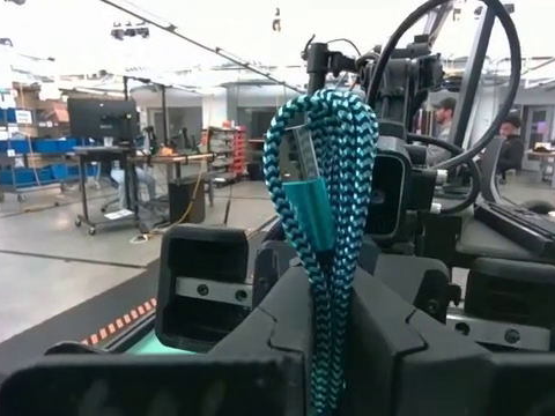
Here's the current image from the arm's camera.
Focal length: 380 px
I need the actual distance from pixel (420,266) to pixel (524,347), not the on-screen one.
(A) 4.6 inches
(B) 2.1 inches
(C) 10.1 inches
(B)

closer to camera: pixel (220,349) or pixel (550,326)?
(A) pixel (550,326)
(B) pixel (220,349)
(B)

Which lies at a shorter distance from the camera: pixel (524,347) or pixel (446,354)?
(A) pixel (446,354)
(B) pixel (524,347)
(A)

how far away is pixel (305,104) from the camera in this shot
(A) 1.7 inches
(B) 3.4 inches
(C) 6.7 inches
(B)

